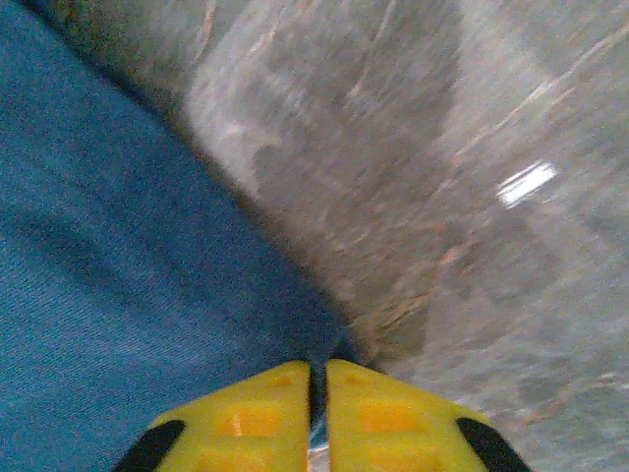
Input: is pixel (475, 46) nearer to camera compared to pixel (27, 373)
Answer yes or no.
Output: yes
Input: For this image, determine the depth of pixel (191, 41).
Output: approx. 69 millimeters
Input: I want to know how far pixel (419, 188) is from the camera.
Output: approx. 75 millimeters
